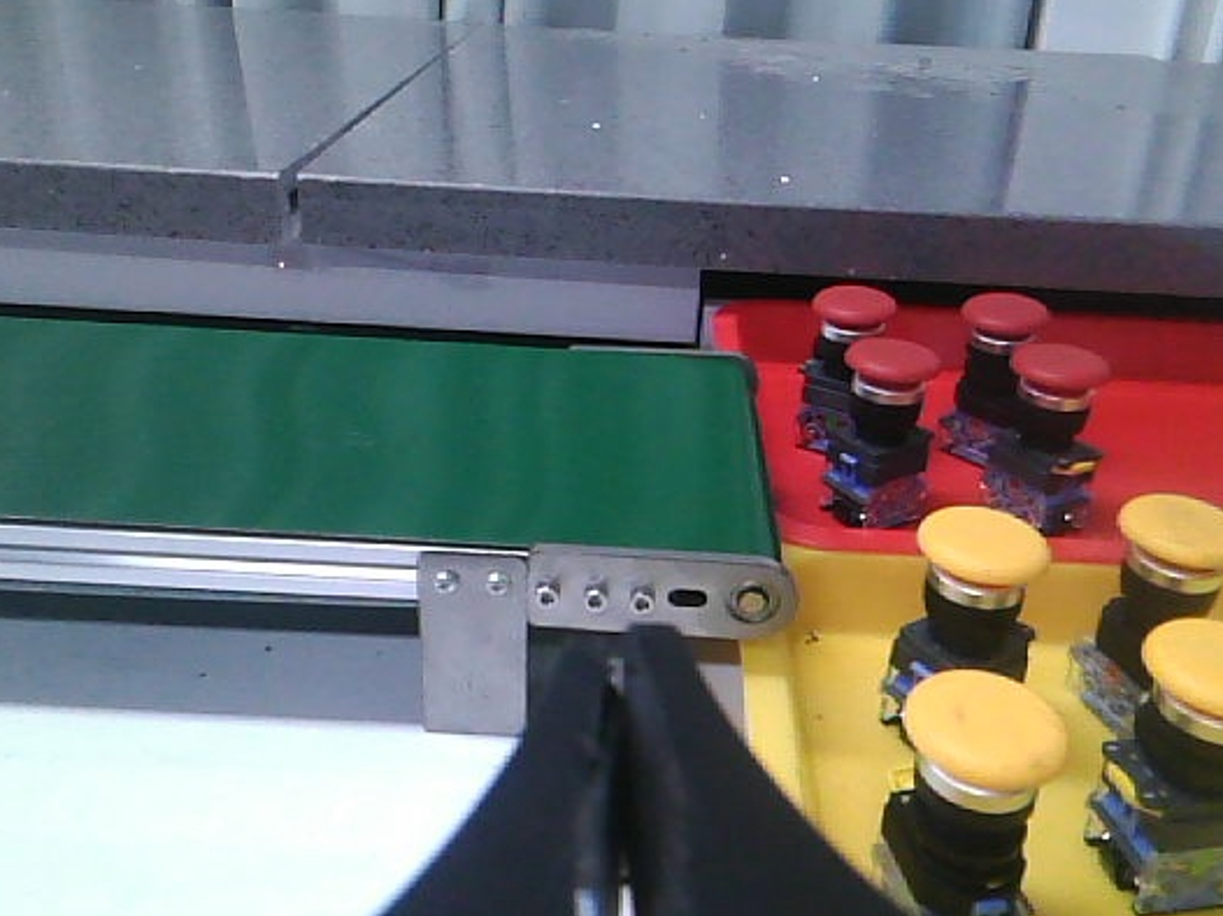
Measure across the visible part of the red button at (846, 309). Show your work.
Actual span ≈ 3.5 cm
Edge pixels: (814, 309), (893, 309)
Apparent span = 893 - 814 = 79 px
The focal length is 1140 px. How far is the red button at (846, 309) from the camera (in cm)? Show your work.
Distance = focal length · actual span / apparent span = 1140 · 3.5 / 79 = 50.5 cm
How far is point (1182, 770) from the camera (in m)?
0.30
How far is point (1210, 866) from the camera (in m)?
0.31
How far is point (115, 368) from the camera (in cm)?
44.5
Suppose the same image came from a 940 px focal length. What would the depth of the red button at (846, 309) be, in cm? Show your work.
Distance = focal length · actual span / apparent span = 940 · 3.5 / 79 = 41.6 cm
